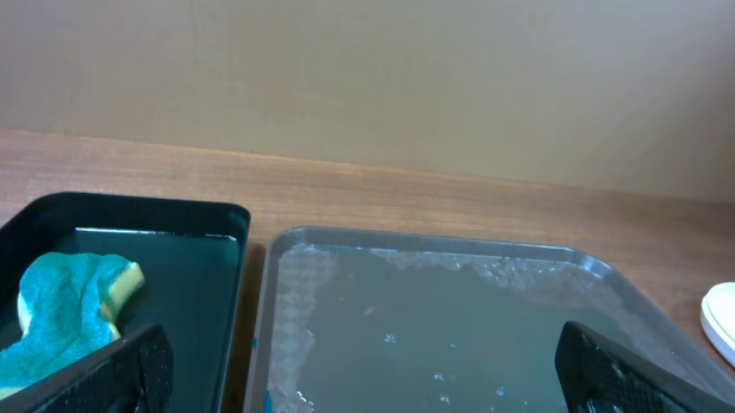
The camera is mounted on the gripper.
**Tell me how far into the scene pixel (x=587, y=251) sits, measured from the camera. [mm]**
517 millimeters

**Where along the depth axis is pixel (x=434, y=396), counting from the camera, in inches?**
11.0 inches

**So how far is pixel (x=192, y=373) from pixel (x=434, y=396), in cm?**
17.0 centimeters

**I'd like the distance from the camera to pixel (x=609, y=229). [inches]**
23.3 inches

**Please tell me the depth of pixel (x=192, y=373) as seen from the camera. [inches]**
10.2 inches

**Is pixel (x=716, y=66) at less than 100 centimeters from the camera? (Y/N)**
Y

